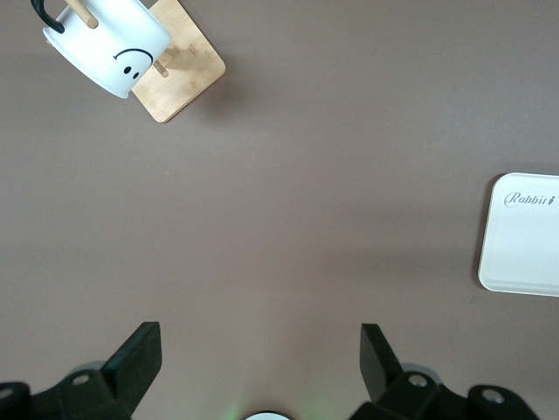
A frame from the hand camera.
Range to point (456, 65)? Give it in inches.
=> I'd say 22.8 in.
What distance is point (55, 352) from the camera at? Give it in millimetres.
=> It's about 703 mm away.
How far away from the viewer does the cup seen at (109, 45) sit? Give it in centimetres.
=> I'd estimate 32.8 cm.
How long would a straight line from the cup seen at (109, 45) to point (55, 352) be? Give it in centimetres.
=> It's about 66.4 cm.
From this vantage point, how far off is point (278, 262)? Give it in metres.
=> Point (278, 262) sits about 0.650 m away.
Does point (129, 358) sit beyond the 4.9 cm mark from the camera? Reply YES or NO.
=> YES
